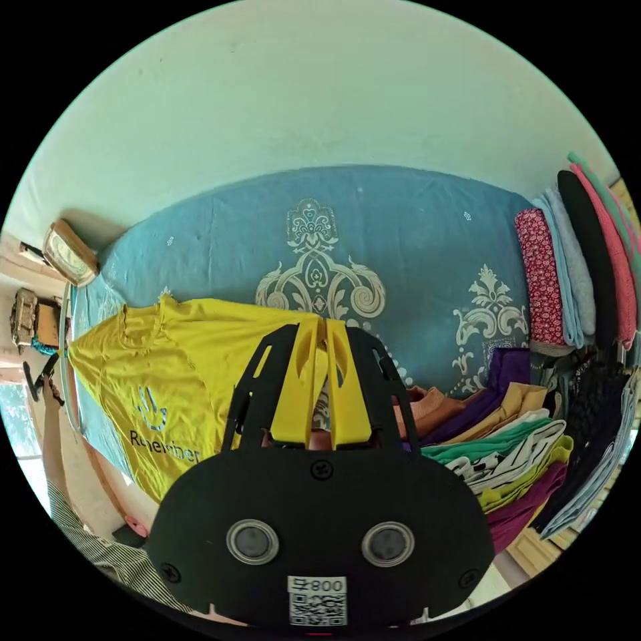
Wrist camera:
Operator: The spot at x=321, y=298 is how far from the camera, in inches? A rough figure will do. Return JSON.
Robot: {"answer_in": 15}
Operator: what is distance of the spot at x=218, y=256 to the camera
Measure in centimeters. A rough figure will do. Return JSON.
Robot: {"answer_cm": 41}
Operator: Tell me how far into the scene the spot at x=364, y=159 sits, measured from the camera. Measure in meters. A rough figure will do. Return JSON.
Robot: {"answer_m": 0.40}
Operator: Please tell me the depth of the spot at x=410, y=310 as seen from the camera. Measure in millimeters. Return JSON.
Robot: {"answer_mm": 364}
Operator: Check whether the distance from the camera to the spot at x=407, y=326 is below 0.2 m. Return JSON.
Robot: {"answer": false}
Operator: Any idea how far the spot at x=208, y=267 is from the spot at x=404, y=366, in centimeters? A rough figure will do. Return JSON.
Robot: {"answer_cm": 51}
